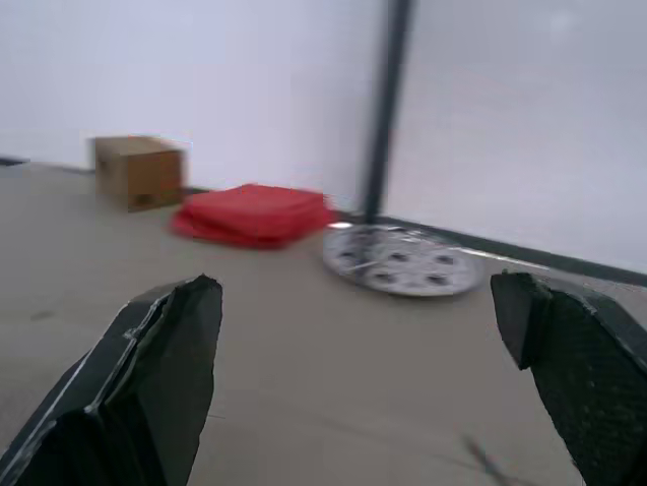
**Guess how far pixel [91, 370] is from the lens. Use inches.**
2.4 in

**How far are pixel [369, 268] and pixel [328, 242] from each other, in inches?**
3.3 in

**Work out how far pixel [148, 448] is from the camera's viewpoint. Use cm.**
6.2 cm

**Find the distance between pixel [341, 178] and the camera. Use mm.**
870 mm

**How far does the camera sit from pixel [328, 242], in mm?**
547 mm

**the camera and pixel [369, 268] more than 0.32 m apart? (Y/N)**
Y

